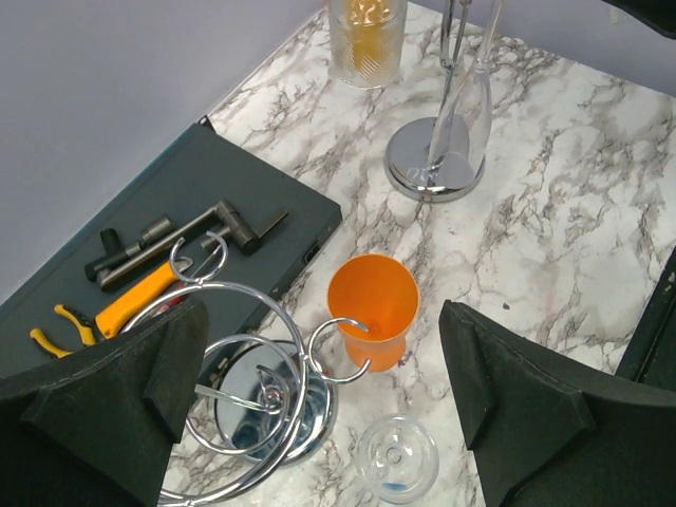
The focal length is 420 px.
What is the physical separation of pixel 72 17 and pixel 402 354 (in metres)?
0.565

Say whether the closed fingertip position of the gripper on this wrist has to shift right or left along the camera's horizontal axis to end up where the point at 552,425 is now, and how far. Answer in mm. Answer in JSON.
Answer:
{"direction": "right", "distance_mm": 45}

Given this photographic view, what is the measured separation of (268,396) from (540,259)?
0.388 meters

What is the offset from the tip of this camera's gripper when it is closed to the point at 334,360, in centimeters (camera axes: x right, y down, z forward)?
(-0.2, 10.8, 36.6)

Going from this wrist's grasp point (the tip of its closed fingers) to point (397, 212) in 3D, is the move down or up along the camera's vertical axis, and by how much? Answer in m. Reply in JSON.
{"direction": "up", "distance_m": 0.085}

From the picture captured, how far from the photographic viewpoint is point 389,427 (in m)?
0.363

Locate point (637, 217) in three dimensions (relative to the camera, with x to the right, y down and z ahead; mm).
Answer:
(405, -57, 560)

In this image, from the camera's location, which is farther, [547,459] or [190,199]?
[190,199]

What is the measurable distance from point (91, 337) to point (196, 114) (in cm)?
40.5

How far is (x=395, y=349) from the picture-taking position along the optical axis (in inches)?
18.87

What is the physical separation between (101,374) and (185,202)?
53.7 cm

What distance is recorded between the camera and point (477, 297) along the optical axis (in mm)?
533

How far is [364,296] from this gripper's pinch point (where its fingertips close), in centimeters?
29.4

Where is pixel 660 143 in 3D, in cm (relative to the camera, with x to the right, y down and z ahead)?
(47.3, -17.1, 60.7)

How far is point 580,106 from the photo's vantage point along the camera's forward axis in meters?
0.650

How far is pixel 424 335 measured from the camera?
51.8cm

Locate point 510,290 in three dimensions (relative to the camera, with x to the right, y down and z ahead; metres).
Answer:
(0.218, 0.042, 0.532)

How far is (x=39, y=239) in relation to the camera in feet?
1.925

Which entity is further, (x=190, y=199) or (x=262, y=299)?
(x=190, y=199)

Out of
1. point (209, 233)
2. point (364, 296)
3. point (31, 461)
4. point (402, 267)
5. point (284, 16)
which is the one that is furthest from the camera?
point (284, 16)

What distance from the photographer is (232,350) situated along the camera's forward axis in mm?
512

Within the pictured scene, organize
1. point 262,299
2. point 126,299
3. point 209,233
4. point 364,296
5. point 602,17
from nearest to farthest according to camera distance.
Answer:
point 262,299 → point 364,296 → point 126,299 → point 209,233 → point 602,17

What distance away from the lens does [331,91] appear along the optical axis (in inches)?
28.01

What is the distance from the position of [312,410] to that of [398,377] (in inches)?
4.33

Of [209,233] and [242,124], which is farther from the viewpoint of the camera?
[242,124]

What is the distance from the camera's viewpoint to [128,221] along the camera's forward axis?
0.579 metres

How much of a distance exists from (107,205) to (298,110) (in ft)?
1.098
